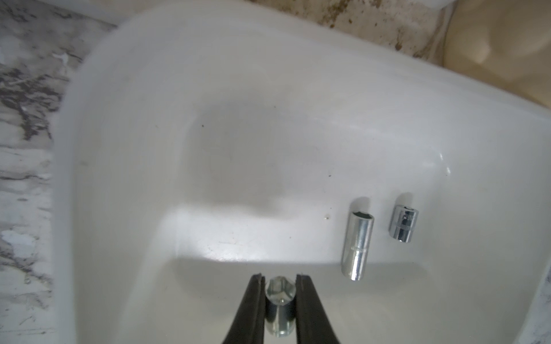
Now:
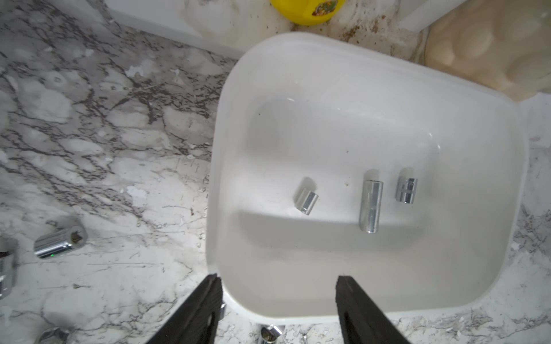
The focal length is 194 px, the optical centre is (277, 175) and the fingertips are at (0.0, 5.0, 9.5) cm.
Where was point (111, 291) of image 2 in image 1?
out of view
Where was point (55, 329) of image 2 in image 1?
out of view
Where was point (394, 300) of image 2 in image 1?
out of view
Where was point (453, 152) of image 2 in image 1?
[467, 179]
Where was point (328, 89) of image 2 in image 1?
[300, 95]
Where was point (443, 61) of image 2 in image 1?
[472, 56]
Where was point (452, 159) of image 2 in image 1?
[465, 187]
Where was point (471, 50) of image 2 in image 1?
[519, 45]
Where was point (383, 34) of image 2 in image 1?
[389, 10]
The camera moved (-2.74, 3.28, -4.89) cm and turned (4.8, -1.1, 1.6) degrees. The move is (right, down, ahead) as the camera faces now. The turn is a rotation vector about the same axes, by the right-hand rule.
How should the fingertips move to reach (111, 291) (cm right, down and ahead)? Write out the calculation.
In image 1: out of view, so can't triangulate
Depth ≈ 15.9 cm
Right of the camera ≈ -13.8 cm
Down from the camera ≈ 9.0 cm
From the fingertips = (right, down, depth) - fingertips = (-13.8, 9.0, 15.9) - (0.0, 5.0, 9.5) = (-13.8, 4.0, 6.4) cm
If I closed now, would that point be between the fingertips? no
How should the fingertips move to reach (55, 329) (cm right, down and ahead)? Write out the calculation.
In image 1: out of view, so can't triangulate
Depth ≈ 15.2 cm
Right of the camera ≈ -17.6 cm
Down from the camera ≈ 11.4 cm
From the fingertips = (right, down, depth) - fingertips = (-17.6, 11.4, 15.2) - (0.0, 5.0, 9.5) = (-17.6, 6.4, 5.7) cm
If I closed now, would that point be between the fingertips? no
